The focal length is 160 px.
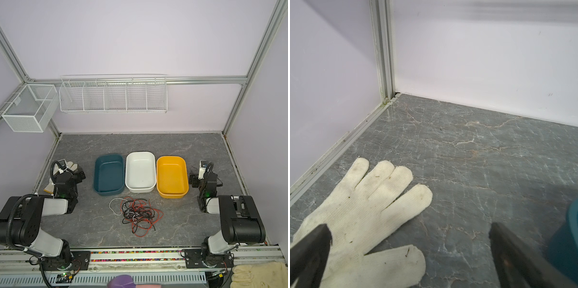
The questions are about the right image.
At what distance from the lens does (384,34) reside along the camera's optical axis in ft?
1.28

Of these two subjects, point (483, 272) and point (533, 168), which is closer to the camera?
point (483, 272)

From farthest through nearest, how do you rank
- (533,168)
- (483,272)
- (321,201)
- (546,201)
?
(533,168), (546,201), (321,201), (483,272)

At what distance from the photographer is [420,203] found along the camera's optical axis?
219mm

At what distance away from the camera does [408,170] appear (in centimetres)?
25.9

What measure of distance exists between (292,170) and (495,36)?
18.59 inches

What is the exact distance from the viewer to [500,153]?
313mm

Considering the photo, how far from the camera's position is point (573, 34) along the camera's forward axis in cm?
34.0

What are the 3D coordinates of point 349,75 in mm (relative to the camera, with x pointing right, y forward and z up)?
(-188, 332, 143)

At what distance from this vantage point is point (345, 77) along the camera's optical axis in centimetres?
32.6

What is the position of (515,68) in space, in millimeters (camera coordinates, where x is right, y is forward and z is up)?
(174, 389, 155)

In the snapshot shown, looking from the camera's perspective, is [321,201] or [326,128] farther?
[326,128]

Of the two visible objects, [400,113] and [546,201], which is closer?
[546,201]

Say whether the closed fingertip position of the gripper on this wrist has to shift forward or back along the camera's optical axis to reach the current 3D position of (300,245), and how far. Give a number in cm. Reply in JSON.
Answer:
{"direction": "back", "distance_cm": 2.8}

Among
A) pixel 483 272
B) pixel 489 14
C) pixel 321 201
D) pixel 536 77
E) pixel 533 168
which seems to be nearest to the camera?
pixel 483 272

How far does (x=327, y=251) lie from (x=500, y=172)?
0.838ft

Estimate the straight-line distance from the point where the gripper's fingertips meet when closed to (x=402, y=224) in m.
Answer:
0.12

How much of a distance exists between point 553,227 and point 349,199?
256mm

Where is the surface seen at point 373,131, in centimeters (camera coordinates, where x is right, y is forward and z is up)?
(-12.7, 32.6, 2.4)

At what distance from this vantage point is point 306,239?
0.07m

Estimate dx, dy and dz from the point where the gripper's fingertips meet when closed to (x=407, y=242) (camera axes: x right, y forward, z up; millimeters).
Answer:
(-15, 94, -57)

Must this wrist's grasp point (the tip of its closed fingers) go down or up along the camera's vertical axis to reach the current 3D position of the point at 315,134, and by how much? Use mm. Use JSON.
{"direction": "up", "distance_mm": 66}

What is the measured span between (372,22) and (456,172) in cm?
37.1

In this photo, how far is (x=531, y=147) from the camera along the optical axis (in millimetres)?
332

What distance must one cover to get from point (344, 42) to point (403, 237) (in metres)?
0.35

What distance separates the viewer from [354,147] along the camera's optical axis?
0.945ft

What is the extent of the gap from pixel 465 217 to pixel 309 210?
210mm
